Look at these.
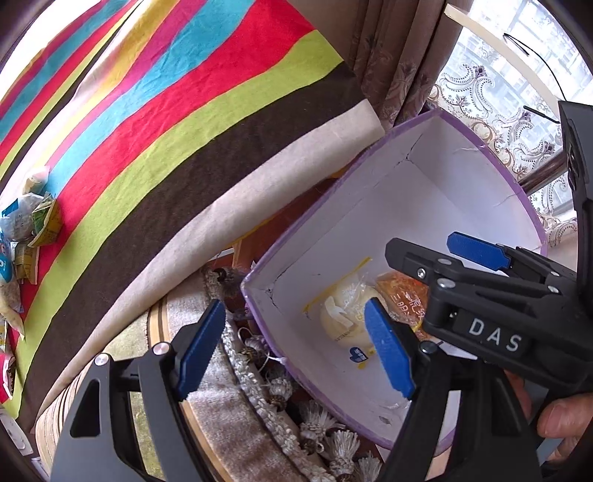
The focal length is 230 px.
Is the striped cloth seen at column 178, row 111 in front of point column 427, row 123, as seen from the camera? yes
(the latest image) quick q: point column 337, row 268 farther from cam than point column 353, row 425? yes
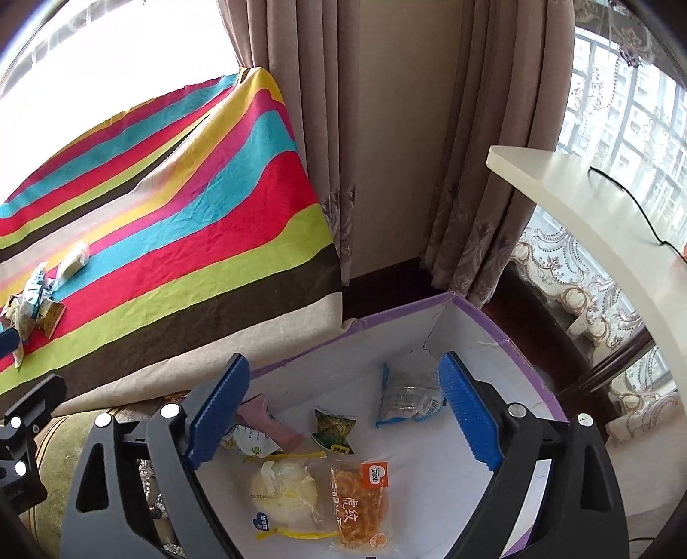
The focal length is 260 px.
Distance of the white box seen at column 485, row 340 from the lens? 9.5 inches
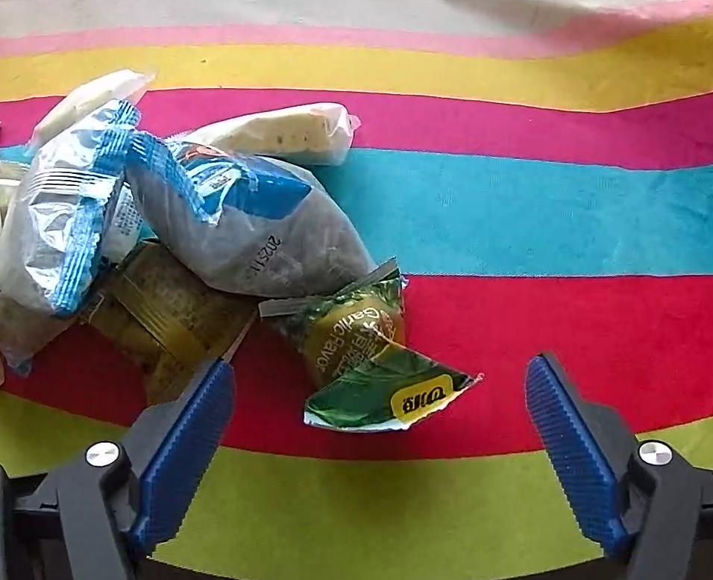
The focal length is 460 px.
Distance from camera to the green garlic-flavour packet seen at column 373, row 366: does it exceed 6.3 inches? no
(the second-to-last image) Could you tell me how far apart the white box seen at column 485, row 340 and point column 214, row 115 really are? 17.5 inches
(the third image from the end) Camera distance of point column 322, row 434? 4.1 inches
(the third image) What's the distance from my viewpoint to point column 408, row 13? 10.5 inches
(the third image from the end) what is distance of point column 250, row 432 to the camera 3.3 inches
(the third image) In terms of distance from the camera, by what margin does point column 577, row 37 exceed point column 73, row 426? 3.6 inches
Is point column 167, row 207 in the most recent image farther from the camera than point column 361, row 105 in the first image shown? no
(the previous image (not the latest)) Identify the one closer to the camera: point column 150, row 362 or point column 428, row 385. point column 150, row 362
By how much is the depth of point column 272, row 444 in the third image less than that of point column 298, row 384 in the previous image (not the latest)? 4.5 inches
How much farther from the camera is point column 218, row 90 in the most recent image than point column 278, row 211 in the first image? 3.1 inches
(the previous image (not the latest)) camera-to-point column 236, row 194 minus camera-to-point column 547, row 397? 3.9 inches
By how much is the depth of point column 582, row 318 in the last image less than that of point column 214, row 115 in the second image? 4.7 inches
